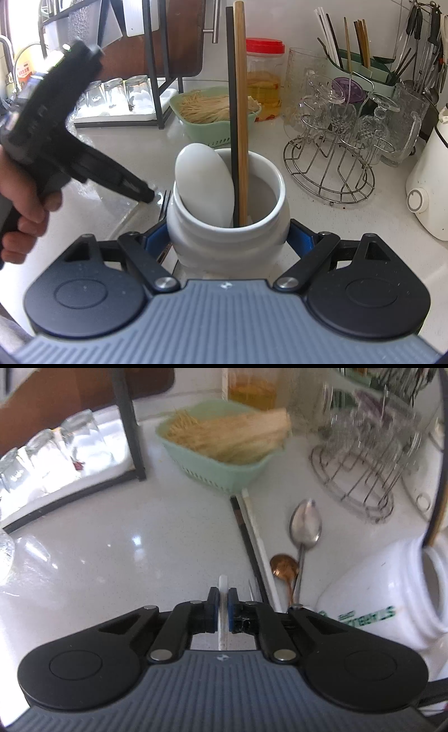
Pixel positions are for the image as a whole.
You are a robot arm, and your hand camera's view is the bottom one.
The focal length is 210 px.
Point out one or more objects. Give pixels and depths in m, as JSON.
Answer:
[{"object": "copper spoon", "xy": [284, 565], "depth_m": 0.209}, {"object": "black chopstick", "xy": [247, 536], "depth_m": 0.222}, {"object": "steel spoon", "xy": [305, 525], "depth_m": 0.215}]

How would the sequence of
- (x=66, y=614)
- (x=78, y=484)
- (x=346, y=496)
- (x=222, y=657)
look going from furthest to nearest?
(x=346, y=496), (x=78, y=484), (x=66, y=614), (x=222, y=657)

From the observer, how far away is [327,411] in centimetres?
23.6

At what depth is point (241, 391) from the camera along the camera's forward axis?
251 mm

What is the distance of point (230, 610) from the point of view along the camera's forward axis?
10.4 cm

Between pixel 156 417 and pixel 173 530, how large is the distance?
26.5 centimetres

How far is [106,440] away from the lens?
0.918 ft

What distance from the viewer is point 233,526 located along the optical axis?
0.228m

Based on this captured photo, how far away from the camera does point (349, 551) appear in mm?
225

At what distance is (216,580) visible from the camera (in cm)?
19.9

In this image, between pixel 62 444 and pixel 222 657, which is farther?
pixel 62 444

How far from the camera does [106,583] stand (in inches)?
7.37

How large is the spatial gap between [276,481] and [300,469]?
5.6cm

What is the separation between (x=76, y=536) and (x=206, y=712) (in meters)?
0.247

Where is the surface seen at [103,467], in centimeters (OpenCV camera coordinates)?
(-16.3, -10.4, 23.6)

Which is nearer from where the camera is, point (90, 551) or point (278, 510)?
point (90, 551)

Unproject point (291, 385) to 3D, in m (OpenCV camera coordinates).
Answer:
(0.113, -0.267, 0.263)

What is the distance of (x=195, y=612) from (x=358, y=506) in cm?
28.6
